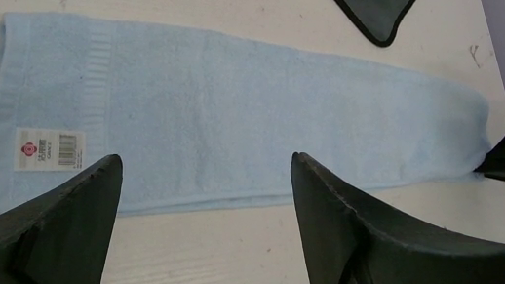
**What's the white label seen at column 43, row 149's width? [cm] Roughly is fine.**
Approximately 3 cm.

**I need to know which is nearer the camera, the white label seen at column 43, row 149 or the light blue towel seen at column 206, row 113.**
Pretty sure it's the white label.

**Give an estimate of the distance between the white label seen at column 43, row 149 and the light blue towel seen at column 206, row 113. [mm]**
I'd say 142 mm.

